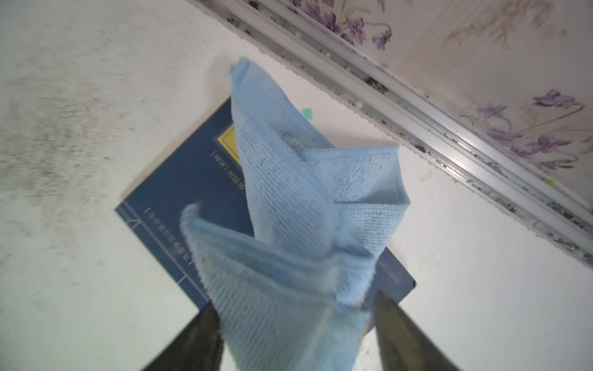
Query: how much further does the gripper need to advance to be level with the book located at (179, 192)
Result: roughly 71 millimetres
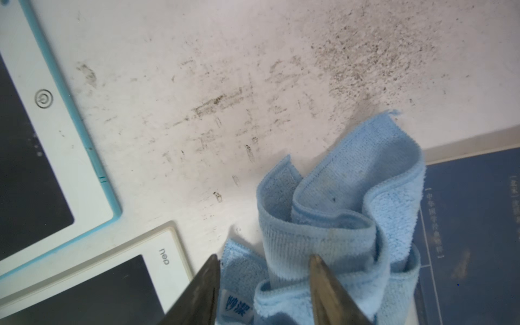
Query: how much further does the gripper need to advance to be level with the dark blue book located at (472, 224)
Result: roughly 39 millimetres
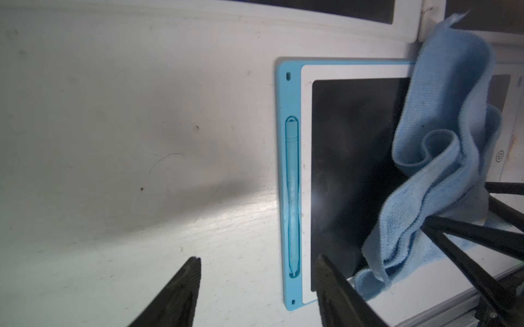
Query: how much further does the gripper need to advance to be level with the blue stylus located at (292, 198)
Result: roughly 52 millimetres
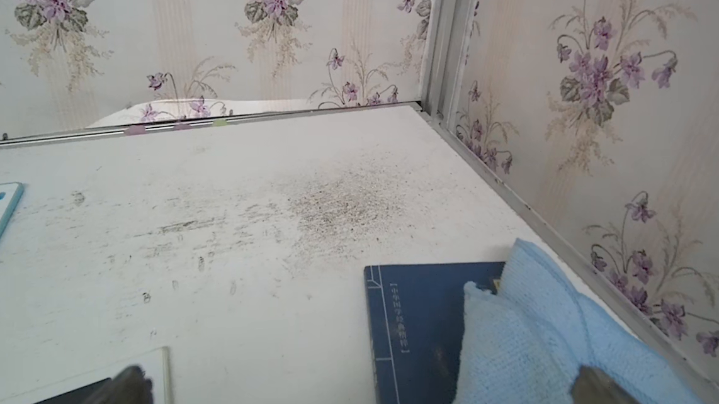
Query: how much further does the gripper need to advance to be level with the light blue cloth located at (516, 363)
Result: roughly 67 millimetres
